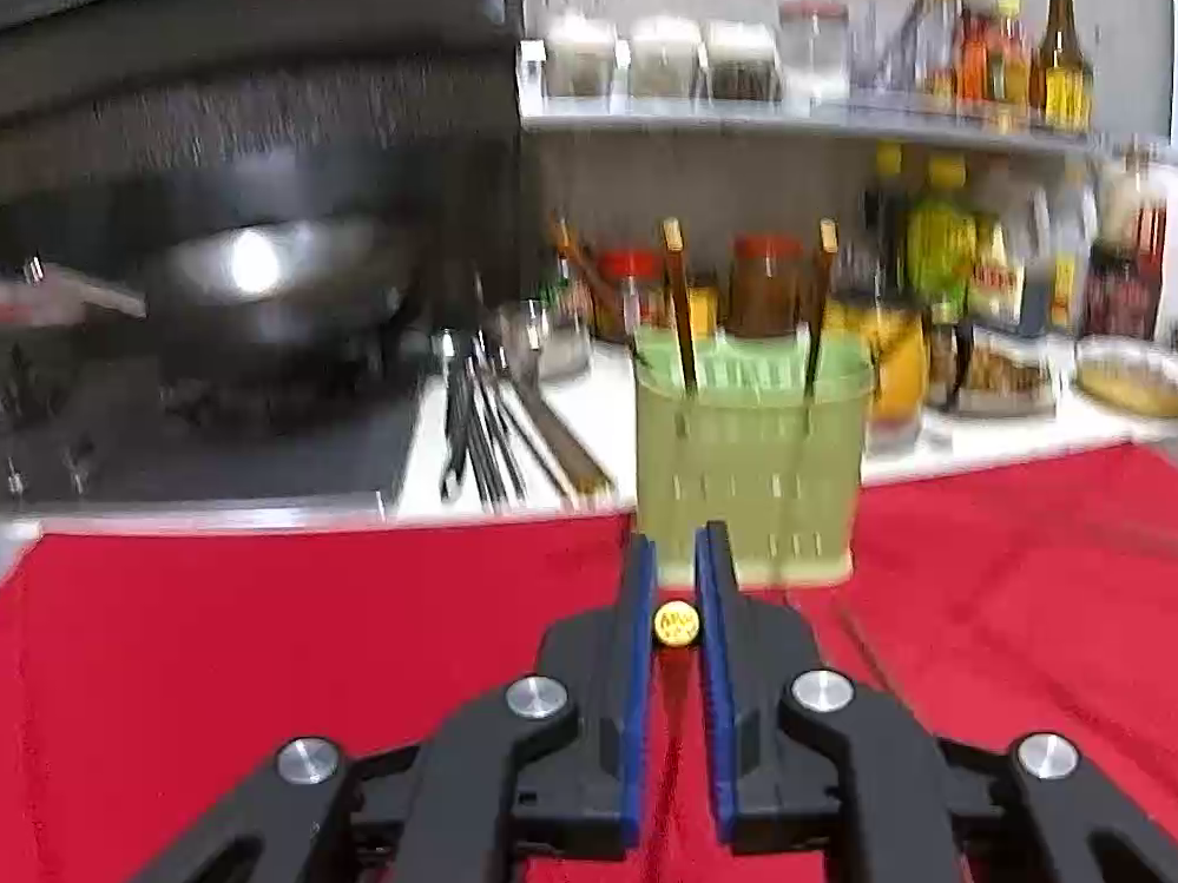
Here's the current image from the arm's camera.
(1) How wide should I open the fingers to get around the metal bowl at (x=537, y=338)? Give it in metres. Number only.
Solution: 0.094
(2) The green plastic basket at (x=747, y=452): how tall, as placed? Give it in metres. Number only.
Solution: 0.124
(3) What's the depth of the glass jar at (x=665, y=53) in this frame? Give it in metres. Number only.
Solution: 0.724
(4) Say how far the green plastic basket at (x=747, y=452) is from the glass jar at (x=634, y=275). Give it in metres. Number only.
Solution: 0.470
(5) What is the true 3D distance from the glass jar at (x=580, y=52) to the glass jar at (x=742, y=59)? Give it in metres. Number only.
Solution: 0.179
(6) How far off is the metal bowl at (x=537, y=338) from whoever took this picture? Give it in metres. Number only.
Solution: 0.761
